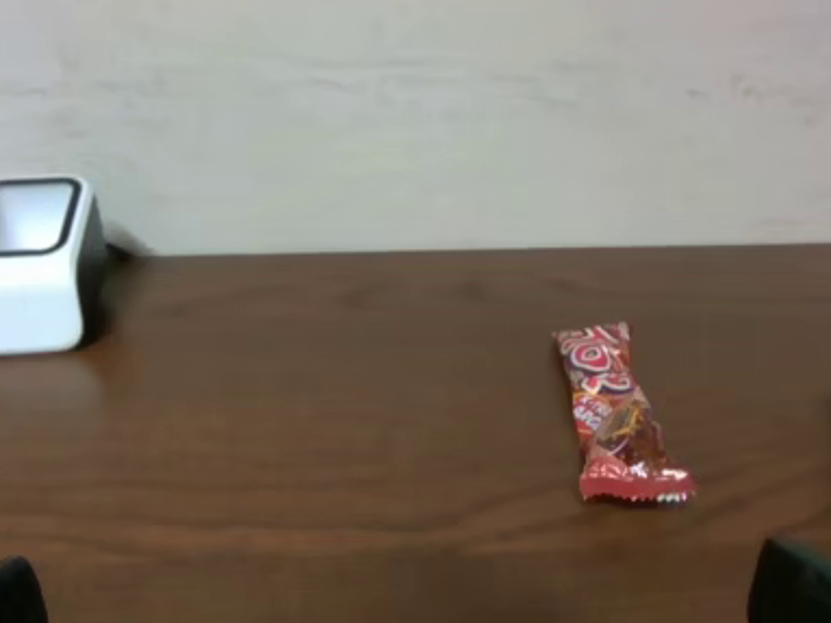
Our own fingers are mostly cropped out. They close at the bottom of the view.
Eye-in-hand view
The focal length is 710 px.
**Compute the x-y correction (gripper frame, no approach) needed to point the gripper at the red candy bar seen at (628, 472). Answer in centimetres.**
11.7 cm right and 11.9 cm down

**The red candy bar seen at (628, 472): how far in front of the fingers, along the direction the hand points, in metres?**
~0.213 m

